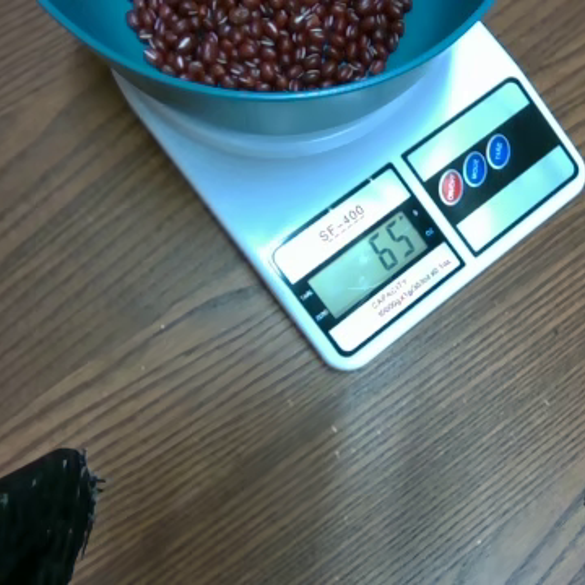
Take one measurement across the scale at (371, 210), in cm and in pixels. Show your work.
Actual span ≈ 15.1 cm
Edge pixels: (227, 230), (488, 32)
Span in the image = √((488 - 227)² + (230 - 32)²) = 328 px
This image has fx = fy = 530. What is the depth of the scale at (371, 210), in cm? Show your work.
Depth = focal length × actual span / span in the image = 530 × 15.1 / 328 = 24.4 cm
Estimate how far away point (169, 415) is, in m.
0.22
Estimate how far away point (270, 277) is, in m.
0.22
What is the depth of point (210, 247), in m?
0.24
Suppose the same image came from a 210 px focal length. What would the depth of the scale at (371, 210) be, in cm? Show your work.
Depth = focal length × actual span / span in the image = 210 × 15.1 / 328 = 9.7 cm
